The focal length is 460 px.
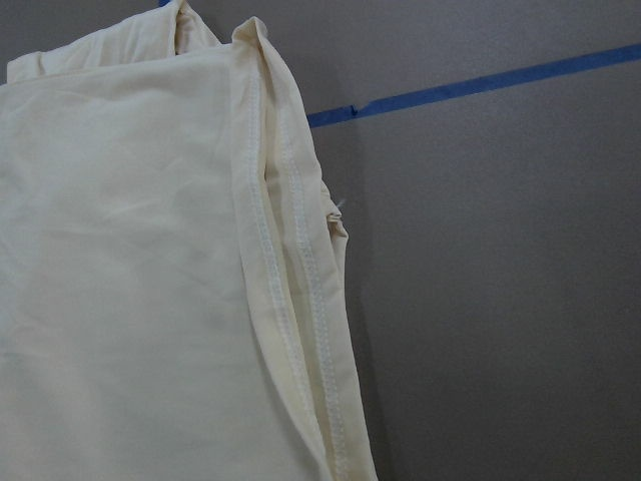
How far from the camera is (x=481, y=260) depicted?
0.810 ft

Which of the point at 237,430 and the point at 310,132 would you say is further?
the point at 310,132

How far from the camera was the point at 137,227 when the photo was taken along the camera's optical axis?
0.282 meters

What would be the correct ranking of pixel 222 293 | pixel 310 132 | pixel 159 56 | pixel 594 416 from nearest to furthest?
pixel 594 416 → pixel 222 293 → pixel 310 132 → pixel 159 56

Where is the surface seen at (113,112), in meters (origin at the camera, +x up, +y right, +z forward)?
(0.085, -0.140, 0.312)

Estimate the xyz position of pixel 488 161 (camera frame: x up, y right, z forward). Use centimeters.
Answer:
(4.4, 9.4, 26.2)

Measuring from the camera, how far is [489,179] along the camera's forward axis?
0.258 m

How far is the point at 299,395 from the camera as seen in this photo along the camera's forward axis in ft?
0.790

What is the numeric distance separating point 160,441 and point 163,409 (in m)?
0.016

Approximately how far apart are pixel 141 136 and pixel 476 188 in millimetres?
212

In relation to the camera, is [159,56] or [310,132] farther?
[159,56]

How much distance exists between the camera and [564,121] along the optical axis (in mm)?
259

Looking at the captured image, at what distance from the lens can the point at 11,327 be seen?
0.279 meters

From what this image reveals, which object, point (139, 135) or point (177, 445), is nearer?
point (177, 445)

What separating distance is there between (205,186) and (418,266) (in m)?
0.136

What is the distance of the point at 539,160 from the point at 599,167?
1.19 inches

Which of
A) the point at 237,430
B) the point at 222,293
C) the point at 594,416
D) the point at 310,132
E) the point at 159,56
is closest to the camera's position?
the point at 594,416

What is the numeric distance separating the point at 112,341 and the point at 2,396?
0.075 meters

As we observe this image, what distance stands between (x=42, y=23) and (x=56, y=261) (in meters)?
0.220

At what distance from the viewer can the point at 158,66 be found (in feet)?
1.038

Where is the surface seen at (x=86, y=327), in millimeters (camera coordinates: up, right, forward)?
(-52, -137, 270)

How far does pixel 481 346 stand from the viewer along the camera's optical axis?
0.234 metres

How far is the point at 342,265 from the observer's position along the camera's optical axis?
0.261 metres
